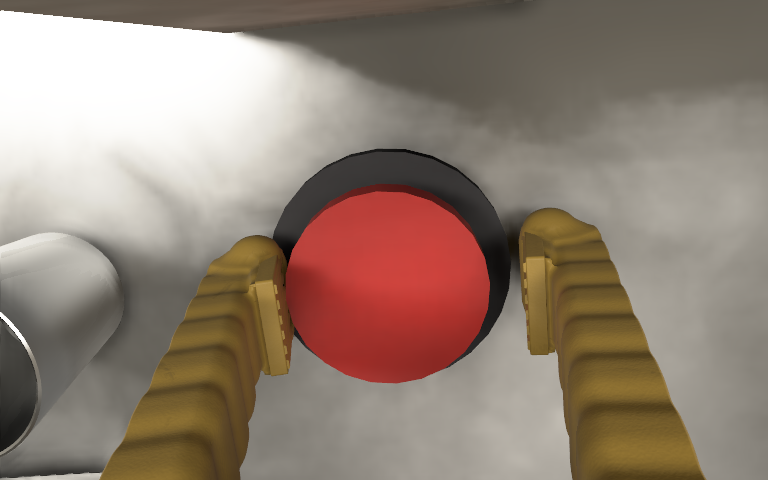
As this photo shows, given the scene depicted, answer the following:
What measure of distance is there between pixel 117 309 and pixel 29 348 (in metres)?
0.062

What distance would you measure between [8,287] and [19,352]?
0.069 metres

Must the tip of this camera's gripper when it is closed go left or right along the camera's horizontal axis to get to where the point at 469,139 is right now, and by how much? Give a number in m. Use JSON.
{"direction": "right", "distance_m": 0.023}

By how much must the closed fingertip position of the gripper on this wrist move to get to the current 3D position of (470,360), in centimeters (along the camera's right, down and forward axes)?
(2.7, 3.4, 2.4)

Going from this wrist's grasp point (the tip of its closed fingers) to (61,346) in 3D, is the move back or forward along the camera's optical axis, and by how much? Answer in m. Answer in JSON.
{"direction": "back", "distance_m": 0.032}

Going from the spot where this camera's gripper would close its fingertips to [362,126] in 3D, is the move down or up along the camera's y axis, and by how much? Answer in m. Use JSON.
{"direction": "up", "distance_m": 0.055}

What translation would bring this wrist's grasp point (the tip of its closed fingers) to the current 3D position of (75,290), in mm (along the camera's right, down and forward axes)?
(-112, 3, -14)

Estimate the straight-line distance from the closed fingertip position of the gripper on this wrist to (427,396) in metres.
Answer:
0.058

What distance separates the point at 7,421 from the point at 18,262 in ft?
0.177

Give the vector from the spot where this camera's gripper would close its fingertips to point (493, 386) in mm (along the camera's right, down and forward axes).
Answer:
(37, 45, 27)

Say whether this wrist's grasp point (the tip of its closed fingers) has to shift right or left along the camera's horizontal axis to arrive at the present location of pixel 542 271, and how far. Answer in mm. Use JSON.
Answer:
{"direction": "right", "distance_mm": 40}

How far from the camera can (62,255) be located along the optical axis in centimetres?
22.8

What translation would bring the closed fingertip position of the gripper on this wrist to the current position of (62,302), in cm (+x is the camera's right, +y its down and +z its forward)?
(-11.2, 0.6, -2.4)

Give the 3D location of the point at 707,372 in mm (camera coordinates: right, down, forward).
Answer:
(128, 52, 254)

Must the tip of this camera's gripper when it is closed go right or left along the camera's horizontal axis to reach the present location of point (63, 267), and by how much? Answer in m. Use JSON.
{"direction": "left", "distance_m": 0.118}

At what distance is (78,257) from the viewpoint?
23.4 centimetres

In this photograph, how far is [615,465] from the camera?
100 millimetres

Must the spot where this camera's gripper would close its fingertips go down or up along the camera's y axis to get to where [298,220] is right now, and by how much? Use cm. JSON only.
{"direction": "up", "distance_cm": 2.1}

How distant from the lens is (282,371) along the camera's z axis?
20.6 centimetres

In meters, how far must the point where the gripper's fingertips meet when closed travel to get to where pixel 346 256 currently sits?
0.027
